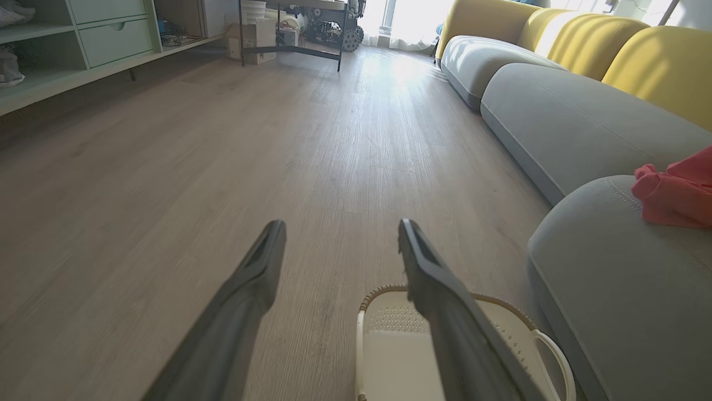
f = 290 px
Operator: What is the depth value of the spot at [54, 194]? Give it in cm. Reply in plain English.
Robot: Looking through the camera, the spot at [54, 194] is about 76.3 centimeters away.
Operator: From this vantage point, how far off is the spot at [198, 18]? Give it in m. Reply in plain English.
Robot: The spot at [198, 18] has a depth from the camera of 1.735 meters.
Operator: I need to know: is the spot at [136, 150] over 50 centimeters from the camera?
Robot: yes
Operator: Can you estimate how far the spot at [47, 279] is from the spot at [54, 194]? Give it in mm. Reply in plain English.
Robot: The spot at [54, 194] and the spot at [47, 279] sit about 344 millimeters from each other.
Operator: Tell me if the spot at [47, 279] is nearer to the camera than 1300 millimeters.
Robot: yes
